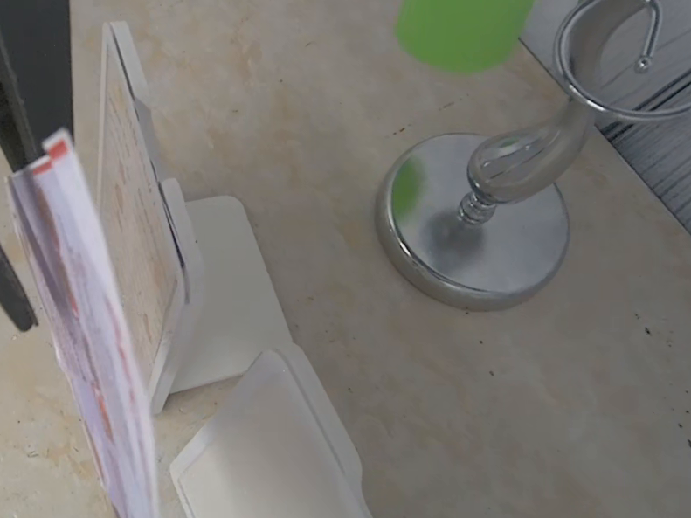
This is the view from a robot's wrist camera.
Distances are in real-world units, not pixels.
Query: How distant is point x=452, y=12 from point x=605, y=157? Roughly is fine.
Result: Roughly 25 cm in a straight line.
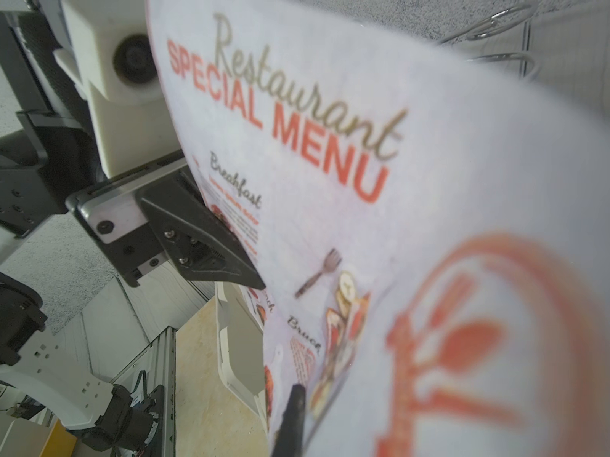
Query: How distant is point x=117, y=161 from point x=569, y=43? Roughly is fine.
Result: Roughly 41 cm in a straight line.
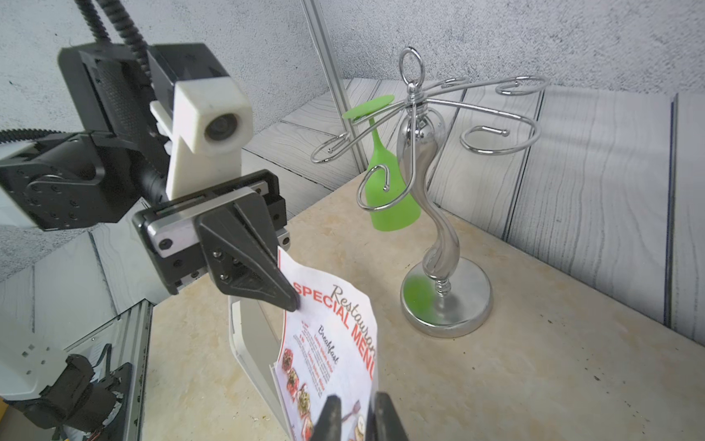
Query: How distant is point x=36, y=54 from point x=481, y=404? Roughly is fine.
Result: Roughly 89 cm in a straight line.
